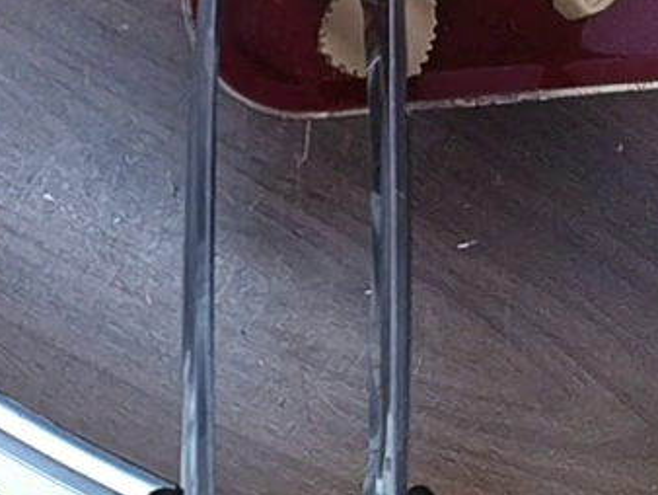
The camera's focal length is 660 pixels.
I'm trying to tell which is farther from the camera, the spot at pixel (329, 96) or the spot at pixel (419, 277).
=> the spot at pixel (419, 277)
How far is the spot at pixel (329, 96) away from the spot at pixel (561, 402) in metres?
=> 0.130 m
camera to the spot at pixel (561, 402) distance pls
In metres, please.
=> 0.214 m
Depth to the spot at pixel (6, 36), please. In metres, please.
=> 0.171 m
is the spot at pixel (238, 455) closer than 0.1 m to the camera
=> no
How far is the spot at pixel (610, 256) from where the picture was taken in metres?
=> 0.201 m
